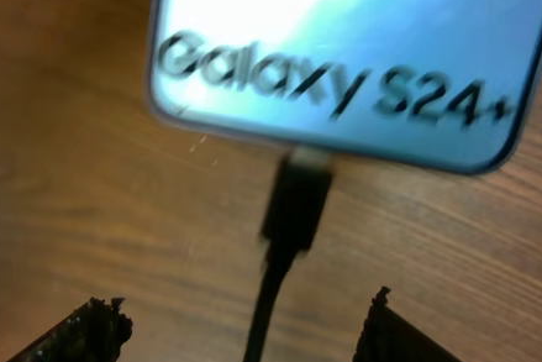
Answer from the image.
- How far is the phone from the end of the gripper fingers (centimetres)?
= 6.5
